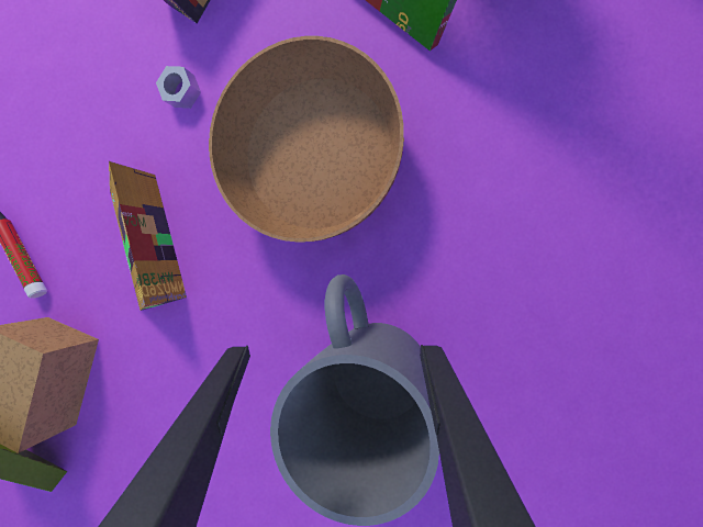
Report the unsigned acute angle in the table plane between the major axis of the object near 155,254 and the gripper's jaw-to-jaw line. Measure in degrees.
75
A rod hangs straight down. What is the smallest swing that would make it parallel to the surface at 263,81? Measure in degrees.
16
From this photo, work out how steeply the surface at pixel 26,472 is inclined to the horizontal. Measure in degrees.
90
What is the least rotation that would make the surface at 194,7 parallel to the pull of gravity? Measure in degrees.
0
